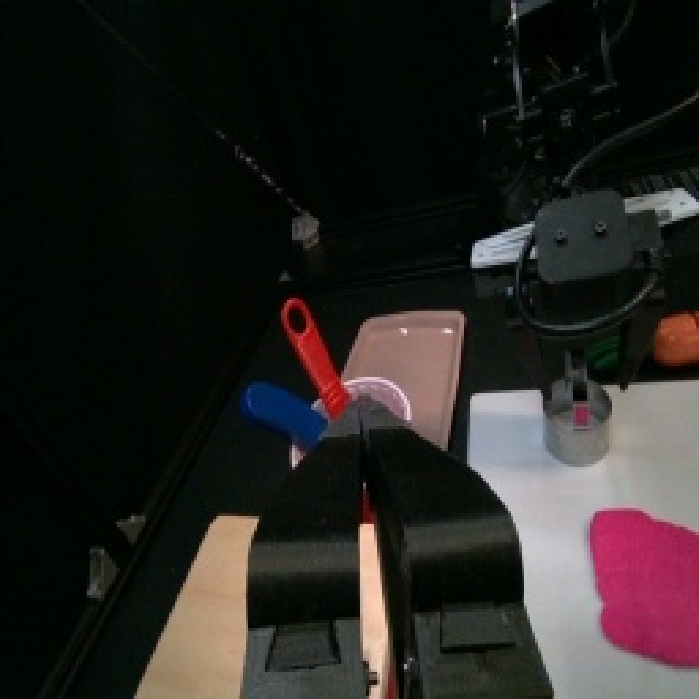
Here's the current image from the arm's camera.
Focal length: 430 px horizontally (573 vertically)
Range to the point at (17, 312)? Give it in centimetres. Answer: Roughly 37.9 cm from the viewpoint.
